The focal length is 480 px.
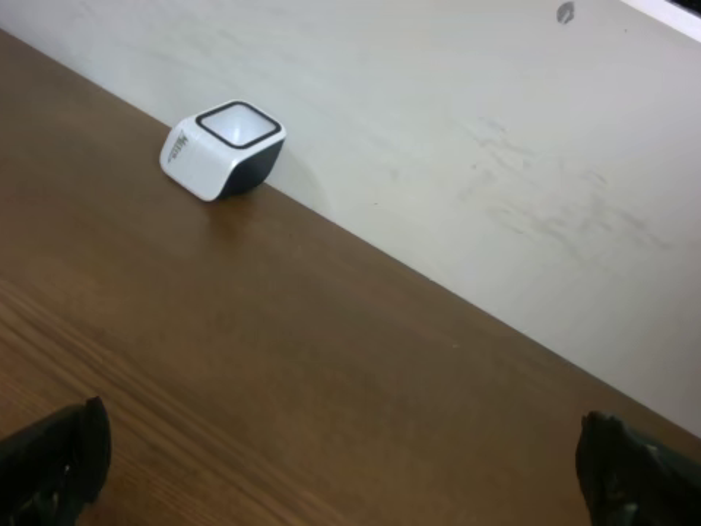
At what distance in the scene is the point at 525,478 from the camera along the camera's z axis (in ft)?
1.303

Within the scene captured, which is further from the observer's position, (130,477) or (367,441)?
(367,441)

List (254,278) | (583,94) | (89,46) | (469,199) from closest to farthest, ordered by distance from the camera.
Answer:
(254,278)
(583,94)
(469,199)
(89,46)

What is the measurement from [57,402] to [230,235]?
26.0 centimetres

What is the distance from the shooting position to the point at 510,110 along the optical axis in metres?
0.548

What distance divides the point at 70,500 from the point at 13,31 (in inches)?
32.39

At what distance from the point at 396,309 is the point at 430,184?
17.2 cm

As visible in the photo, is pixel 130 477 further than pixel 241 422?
No

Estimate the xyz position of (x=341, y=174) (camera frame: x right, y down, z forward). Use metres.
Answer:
(-0.013, -0.116, 0.624)

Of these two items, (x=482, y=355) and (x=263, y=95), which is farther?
(x=263, y=95)

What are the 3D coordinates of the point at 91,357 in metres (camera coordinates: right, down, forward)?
(-0.163, 0.059, 0.291)

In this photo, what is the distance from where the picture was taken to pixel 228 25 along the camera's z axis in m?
0.591

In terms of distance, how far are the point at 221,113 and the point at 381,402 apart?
0.379m

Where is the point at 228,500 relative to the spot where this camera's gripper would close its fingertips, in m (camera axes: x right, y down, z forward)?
(-0.063, 0.096, 0.163)

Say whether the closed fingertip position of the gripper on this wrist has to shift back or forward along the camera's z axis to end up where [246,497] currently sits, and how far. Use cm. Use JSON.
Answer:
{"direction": "forward", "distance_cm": 17.0}

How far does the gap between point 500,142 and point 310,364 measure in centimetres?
35.3

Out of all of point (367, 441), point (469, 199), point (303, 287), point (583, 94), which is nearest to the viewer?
point (367, 441)

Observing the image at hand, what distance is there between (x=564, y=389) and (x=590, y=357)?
0.093 m

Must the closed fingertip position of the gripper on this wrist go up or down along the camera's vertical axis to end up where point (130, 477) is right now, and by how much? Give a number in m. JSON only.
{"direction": "down", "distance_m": 0.077}

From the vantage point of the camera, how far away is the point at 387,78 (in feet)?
1.858

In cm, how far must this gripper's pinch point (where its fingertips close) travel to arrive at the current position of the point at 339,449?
24.9

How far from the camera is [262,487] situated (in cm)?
27.4

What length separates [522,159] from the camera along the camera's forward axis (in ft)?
1.852

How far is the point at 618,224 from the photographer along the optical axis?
56.6cm

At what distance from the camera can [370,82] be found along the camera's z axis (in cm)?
57.4

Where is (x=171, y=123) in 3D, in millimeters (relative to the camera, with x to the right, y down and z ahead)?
(-253, -197, 656)

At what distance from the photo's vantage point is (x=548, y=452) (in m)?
0.444
